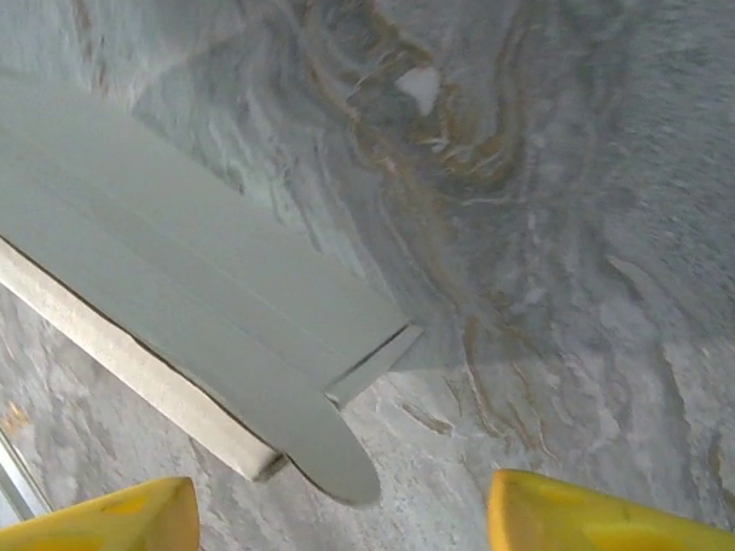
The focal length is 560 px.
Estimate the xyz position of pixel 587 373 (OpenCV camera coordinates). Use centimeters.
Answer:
(9.1, 4.1, 23.5)

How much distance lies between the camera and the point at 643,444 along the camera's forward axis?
229 millimetres

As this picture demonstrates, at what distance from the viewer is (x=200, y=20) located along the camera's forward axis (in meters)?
0.279

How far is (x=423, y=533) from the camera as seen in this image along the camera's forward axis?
24.7 cm

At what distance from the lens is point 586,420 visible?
0.768ft

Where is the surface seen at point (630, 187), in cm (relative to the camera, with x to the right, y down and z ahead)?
(10.7, -3.6, 23.3)

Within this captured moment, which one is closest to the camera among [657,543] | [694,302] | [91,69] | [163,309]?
[657,543]

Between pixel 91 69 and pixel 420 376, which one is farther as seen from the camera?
pixel 91 69

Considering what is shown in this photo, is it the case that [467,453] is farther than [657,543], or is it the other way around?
[467,453]

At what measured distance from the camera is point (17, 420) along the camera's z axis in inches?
11.71

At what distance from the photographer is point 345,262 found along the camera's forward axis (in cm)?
25.8

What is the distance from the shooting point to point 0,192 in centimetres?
13.3

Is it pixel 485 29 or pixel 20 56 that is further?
pixel 20 56

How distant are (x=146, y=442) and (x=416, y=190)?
0.614 feet

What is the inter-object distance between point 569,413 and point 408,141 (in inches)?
5.38

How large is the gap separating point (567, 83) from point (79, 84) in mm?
247

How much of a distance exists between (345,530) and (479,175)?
0.567 feet

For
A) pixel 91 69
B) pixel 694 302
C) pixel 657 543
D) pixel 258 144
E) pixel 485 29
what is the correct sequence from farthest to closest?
pixel 91 69 > pixel 258 144 > pixel 485 29 > pixel 694 302 > pixel 657 543

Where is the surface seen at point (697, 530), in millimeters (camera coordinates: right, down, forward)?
(42, 32, 71)

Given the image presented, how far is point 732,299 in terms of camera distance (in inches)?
8.81

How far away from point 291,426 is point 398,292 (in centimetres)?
14.4

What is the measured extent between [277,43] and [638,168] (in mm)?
173

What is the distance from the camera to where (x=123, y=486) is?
0.282 meters
